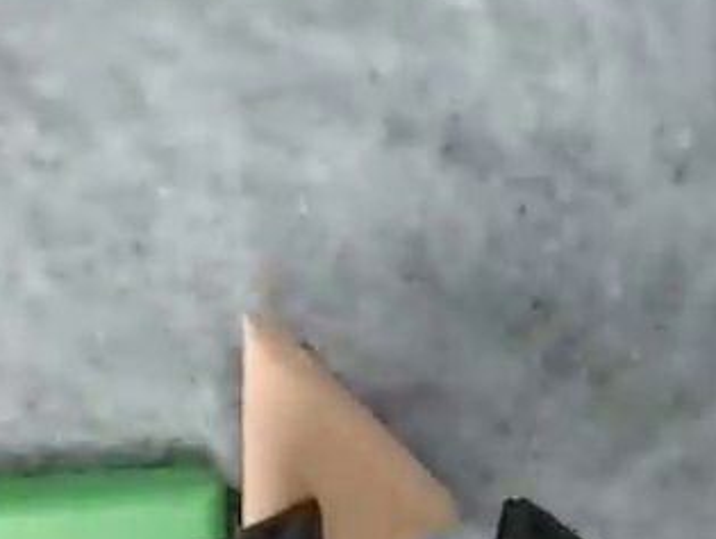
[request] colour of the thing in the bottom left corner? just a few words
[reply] bright green
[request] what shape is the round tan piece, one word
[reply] Triangular
[request] If I drew a straight line from point column 383, row 87 to the tan triangle at column 332, row 451, how long would it be (centimetres)? Tell me briefly.
[reply] ~4.1 centimeters
[request] Not the pixel distance, the real one: how far is point column 276, row 144 from point column 189, row 128 (centimetres)? Tell me briefly.
[reply] Around 0.9 centimeters, point to point.
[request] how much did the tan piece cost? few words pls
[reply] can't tell from a photo
